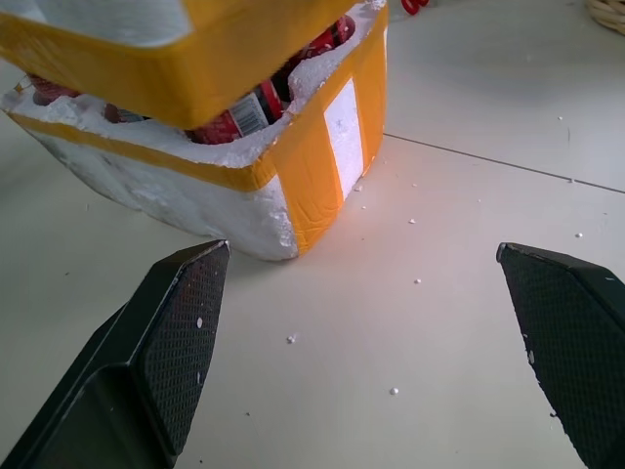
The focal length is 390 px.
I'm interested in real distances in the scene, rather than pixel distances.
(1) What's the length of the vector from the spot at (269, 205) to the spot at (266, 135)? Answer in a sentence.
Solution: The spot at (269, 205) and the spot at (266, 135) sit about 4 centimeters from each other.
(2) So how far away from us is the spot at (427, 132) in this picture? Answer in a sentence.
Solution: The z-distance from the camera to the spot at (427, 132) is 31 centimeters.
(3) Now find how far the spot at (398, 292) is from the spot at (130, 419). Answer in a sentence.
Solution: The segment joining the spot at (130, 419) and the spot at (398, 292) has a length of 19 centimeters.
